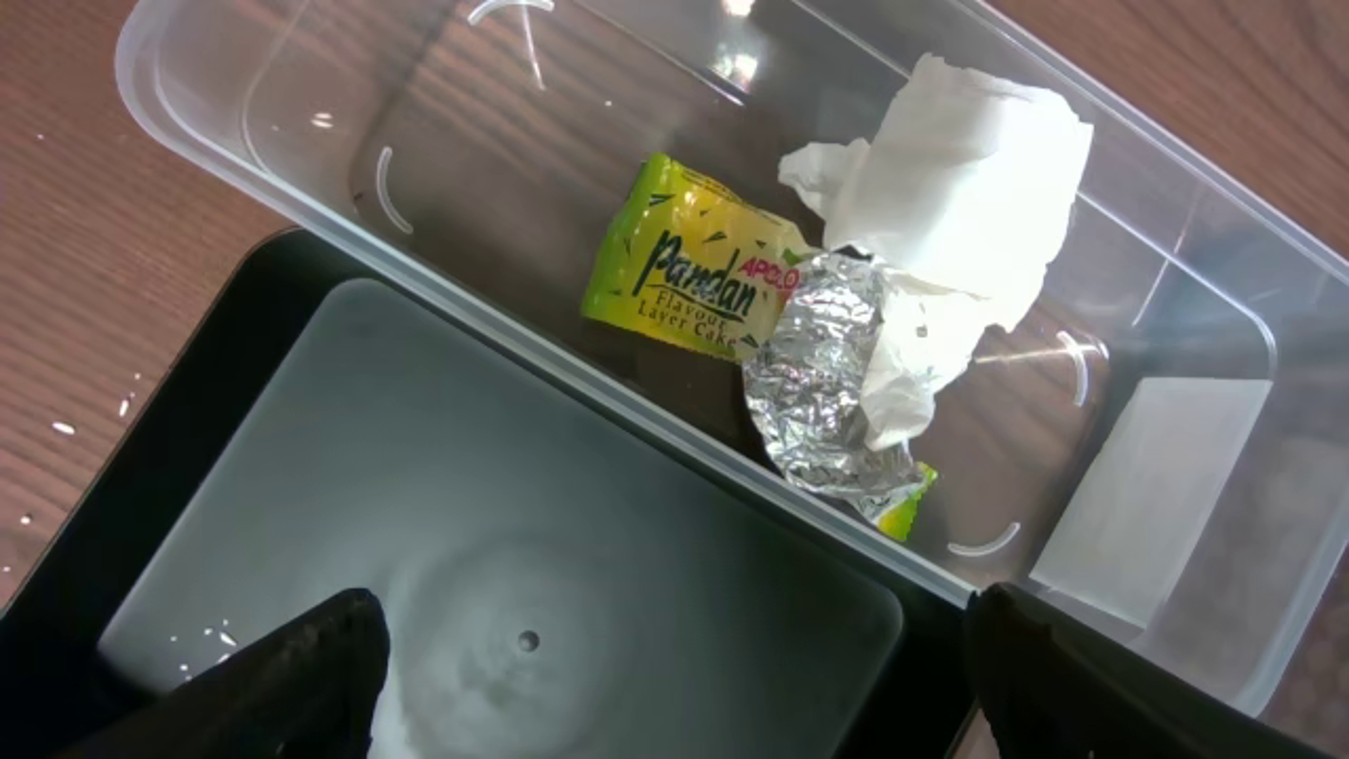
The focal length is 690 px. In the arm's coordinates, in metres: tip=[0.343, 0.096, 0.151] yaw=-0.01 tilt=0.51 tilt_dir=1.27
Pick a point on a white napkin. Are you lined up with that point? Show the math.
White napkin: pixel (949, 199)
Going straight down, the gripper lands at: (609, 488)
Error right in the image ≈ 0.094 m
Error up in the image ≈ 0.091 m
Image right, in the arm's axes = (cos(yaw), sin(yaw)) = (cos(-0.01), sin(-0.01)) = (1.000, -0.010)
Image up, in the arm's axes = (-sin(yaw), cos(yaw)) = (0.010, 1.000)
Move = error right × image right + error up × image up = 0.094 × (1.000, -0.010) + 0.091 × (0.010, 1.000) = (0.095, 0.090) m
Goal = tip + move = (0.343, 0.096) + (0.095, 0.090) = (0.438, 0.186) m
Distance to move = √(0.095² + 0.090²) = 0.131 m
Lined up (within 0.02 m)? 0.131 ≥ 0.02, so no
